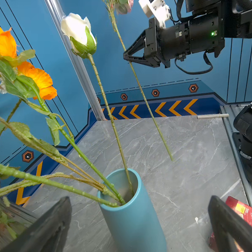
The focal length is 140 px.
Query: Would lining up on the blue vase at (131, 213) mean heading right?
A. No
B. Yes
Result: A.
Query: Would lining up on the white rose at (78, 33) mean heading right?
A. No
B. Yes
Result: A.
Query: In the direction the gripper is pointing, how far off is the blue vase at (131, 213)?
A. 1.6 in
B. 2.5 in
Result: B.
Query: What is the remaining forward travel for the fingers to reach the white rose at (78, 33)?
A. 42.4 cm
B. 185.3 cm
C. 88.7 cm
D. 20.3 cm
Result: D.
